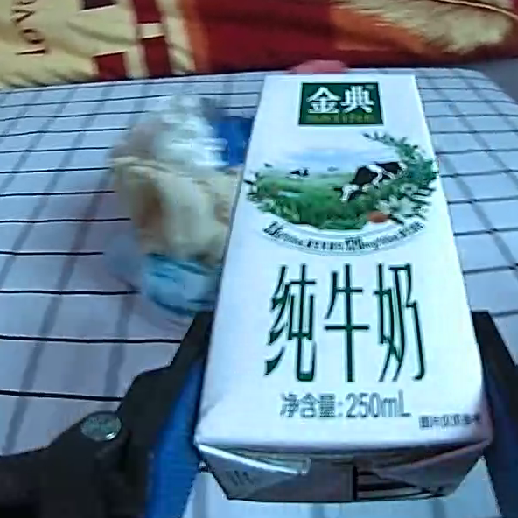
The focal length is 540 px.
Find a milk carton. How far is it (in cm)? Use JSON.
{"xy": [343, 374], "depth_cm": 9.3}
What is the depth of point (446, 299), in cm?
10.7
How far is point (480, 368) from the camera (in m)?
0.10
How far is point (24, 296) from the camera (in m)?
0.27
